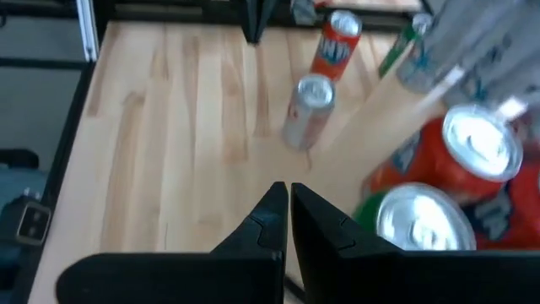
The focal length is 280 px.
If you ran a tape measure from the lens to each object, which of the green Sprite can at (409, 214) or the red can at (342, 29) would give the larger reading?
The red can.
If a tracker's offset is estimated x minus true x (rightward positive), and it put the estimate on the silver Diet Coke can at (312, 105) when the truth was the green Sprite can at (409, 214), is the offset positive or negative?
Negative.
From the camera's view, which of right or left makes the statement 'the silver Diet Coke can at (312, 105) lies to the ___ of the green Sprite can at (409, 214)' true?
Left.
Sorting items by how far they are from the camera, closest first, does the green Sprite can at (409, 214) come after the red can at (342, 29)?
No.
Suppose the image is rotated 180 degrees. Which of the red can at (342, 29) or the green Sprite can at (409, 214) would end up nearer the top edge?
The green Sprite can.
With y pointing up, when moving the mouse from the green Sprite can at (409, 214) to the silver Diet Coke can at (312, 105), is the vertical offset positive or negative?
Positive.
